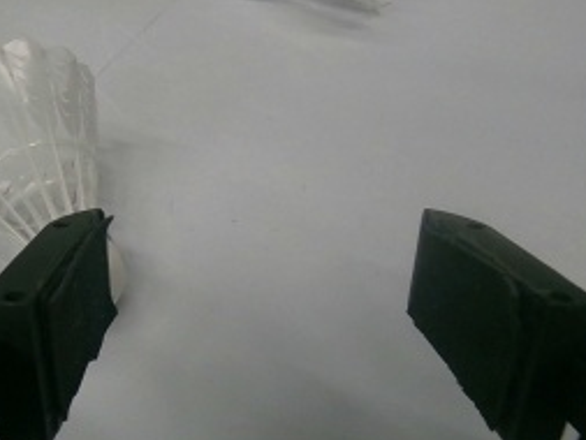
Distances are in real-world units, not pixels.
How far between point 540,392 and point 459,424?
0.052 m

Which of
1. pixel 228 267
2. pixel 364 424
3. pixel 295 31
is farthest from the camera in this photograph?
pixel 295 31

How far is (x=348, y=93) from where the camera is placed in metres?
0.204

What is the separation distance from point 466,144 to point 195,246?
9.9 cm

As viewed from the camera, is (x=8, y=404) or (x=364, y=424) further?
(x=364, y=424)

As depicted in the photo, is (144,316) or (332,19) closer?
(144,316)

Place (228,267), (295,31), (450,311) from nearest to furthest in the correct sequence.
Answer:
(450,311)
(228,267)
(295,31)

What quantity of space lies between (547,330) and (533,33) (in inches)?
7.50

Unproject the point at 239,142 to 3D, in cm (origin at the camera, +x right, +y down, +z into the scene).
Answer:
(-2.0, -2.9, 18.7)

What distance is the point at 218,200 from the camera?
0.552ft

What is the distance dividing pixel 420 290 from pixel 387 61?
0.142 meters

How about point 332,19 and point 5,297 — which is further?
point 332,19

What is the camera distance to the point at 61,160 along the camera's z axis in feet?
0.454

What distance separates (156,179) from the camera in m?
0.176

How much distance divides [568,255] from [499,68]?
9.1 cm

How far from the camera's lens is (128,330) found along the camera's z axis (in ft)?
0.448

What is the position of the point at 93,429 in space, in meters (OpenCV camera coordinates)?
(-0.050, 0.052, 0.119)

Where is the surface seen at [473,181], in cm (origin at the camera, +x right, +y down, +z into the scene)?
(5.7, -1.2, 17.1)

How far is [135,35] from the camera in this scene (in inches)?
9.58

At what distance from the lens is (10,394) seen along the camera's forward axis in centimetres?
6.3

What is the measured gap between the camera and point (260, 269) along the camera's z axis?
0.150 m

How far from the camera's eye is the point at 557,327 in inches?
2.81

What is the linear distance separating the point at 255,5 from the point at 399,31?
0.073 m
